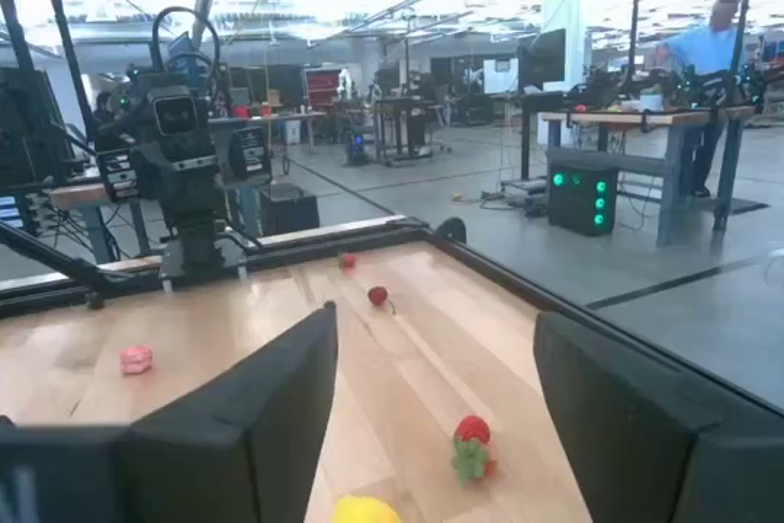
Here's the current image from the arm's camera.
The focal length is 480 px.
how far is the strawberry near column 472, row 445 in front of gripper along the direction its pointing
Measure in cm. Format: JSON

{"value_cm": 16.2}

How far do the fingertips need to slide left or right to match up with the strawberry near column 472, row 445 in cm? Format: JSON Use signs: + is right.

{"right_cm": 3.9}

